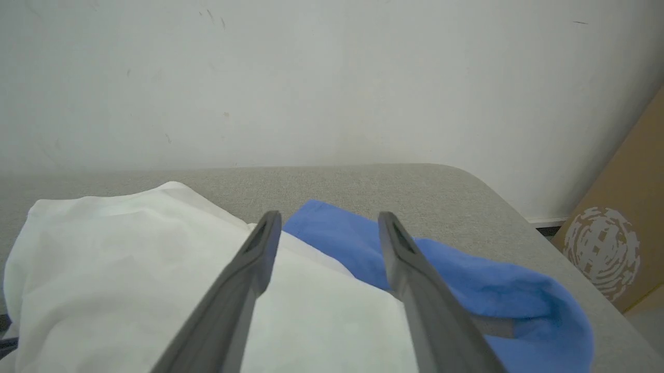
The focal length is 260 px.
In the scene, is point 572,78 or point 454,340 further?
point 572,78

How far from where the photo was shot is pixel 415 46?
0.46 meters

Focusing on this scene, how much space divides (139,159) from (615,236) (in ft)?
3.57

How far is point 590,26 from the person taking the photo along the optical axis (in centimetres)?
46.0

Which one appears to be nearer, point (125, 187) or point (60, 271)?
point (60, 271)

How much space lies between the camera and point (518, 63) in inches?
19.40

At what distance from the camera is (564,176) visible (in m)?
0.68

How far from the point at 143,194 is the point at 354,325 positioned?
0.27 m

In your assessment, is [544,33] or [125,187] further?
[544,33]

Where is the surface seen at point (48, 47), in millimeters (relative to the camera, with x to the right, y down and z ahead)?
(-476, -233, 400)

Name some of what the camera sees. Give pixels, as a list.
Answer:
- brown cardboard box (622, 249)

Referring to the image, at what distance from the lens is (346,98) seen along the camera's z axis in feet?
1.65

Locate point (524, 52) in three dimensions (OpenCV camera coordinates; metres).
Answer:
(0.377, -0.258, 0.481)

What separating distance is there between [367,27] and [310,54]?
0.11 metres

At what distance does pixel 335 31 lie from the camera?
0.43m

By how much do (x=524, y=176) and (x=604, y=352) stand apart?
574mm

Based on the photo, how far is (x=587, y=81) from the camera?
525 millimetres

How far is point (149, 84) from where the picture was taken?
1.485 feet
